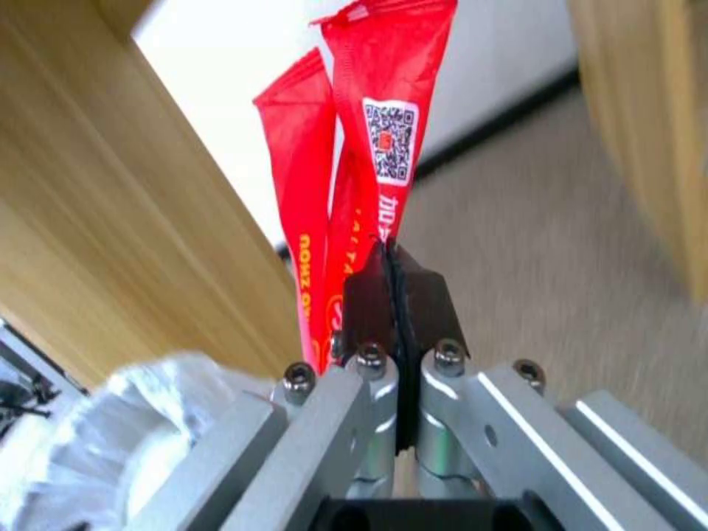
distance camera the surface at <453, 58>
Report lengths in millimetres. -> 787 millimetres from the camera.
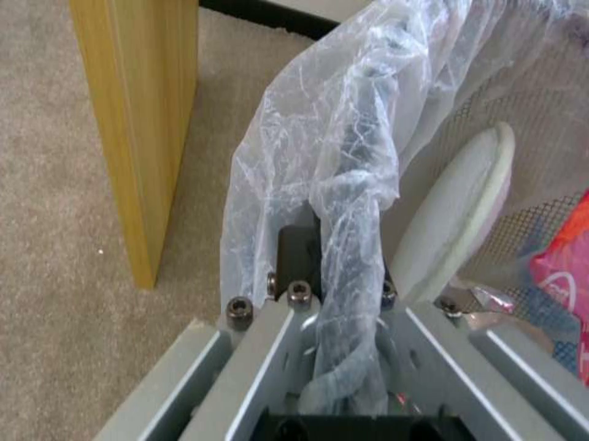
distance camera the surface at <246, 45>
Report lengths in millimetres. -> 815 millimetres from the camera.
